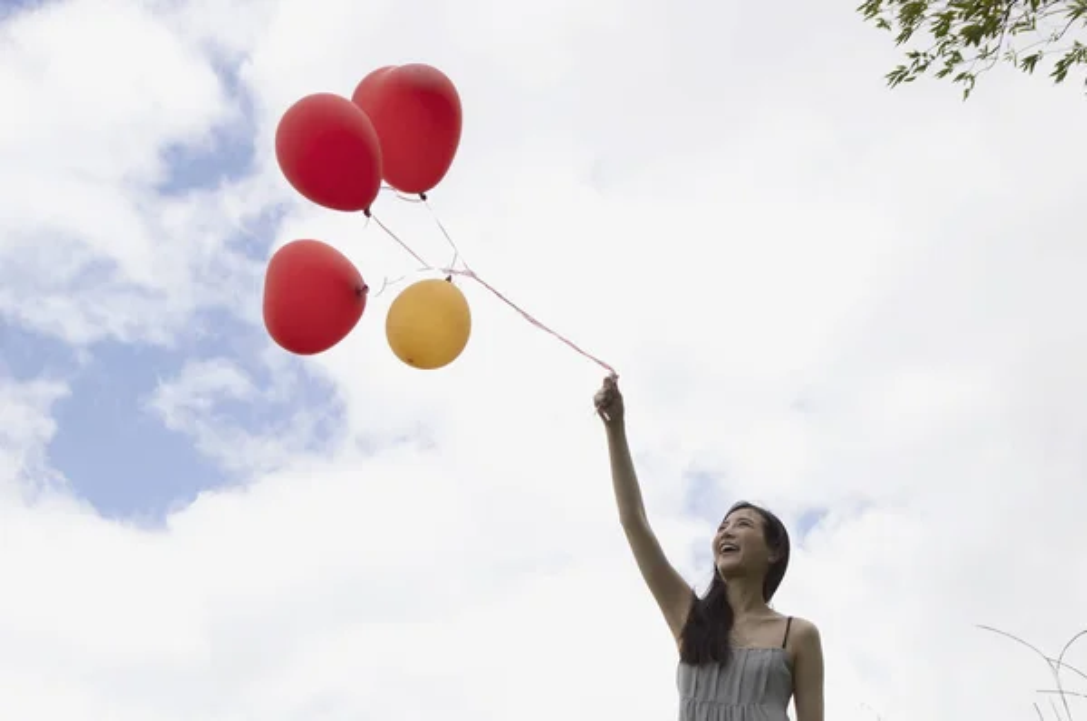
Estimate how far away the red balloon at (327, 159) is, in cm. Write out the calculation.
Endpoints: (333, 93), (333, 210)
True span ≈ 31.2 cm
Span in pixels = 210 − 93 = 117 px
Focal length ≈ 1130 px
Distance = focal length × true span ÷ span in pixels = 1130 × 31.2 ÷ 117 = 301.3 cm
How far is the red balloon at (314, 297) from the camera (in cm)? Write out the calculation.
Endpoints: (311, 239), (311, 355)
True span ≈ 31.0 cm
Span in pixels = 355 − 239 = 116 px
Distance = focal length × true span ÷ span in pixels = 1130 × 31.0 ÷ 116 = 302.0 cm
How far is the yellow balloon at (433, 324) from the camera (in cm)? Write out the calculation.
Endpoints: (428, 279), (428, 369)
True span ≈ 24.5 cm
Span in pixels = 369 − 279 = 90 px
Distance = focal length × true span ÷ span in pixels = 1130 × 24.5 ÷ 90 = 307.6 cm
